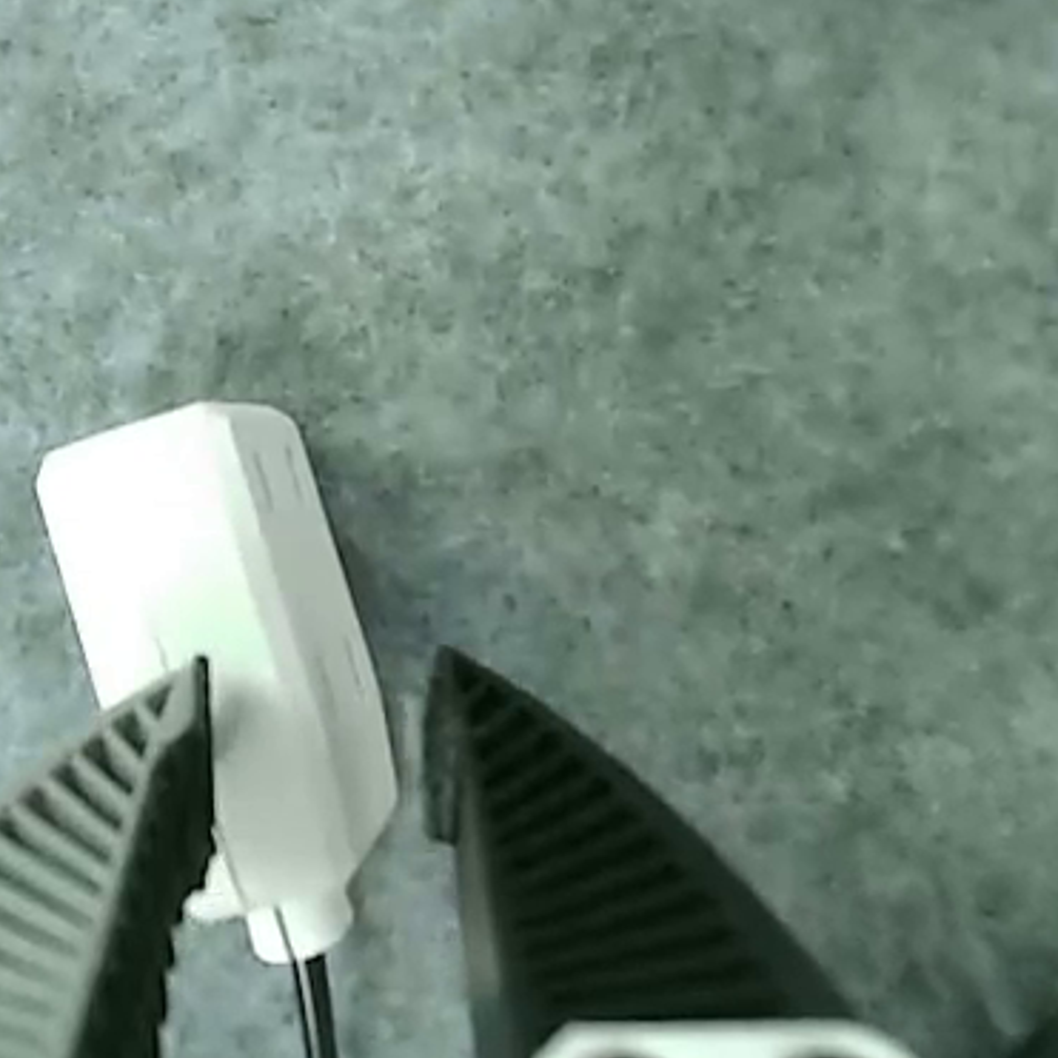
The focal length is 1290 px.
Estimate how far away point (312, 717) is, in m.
0.131
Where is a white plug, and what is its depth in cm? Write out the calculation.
Position in the image: (195, 548)
Edges: (153, 416), (318, 953)
Size in pixels = √((318 - 153)² + (953 - 416)²) = 562 px
Actual size ≈ 5.9 cm
Depth = focal length × actual size / size in pixels = 1290 × 5.9 / 562 = 13.5 cm
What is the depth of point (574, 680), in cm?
14.9
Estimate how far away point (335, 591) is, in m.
0.145
